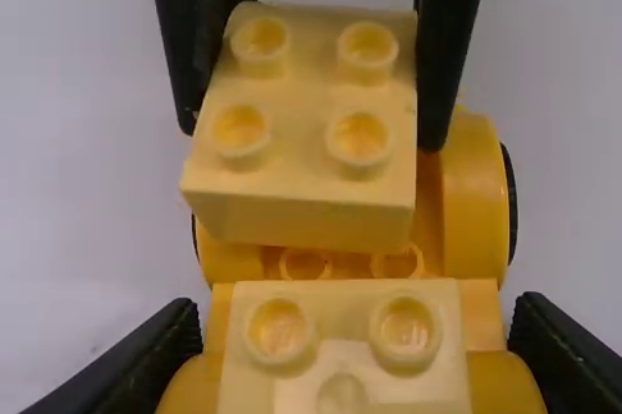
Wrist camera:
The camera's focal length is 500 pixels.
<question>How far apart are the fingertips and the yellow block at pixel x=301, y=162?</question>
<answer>about 4.3cm</answer>
